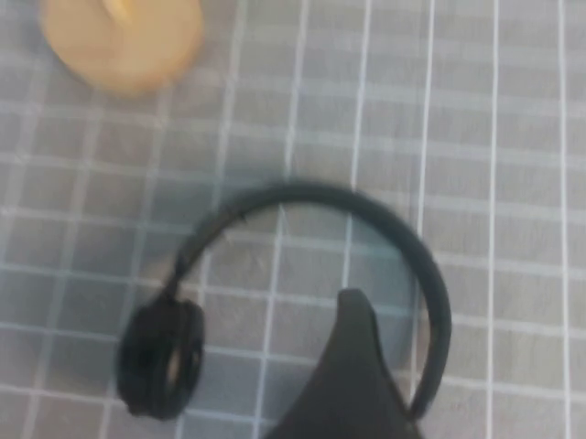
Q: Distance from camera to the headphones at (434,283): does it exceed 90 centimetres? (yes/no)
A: no
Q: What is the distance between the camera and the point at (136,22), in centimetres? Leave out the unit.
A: 47.9
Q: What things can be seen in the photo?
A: Black headphones, a round tan object, a dark gripper finger
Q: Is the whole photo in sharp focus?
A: No, the photo is soft, and parts of it are clearly blurred.
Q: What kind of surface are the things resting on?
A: They are on a grey surface with a grid of pale lines, like small tiles.
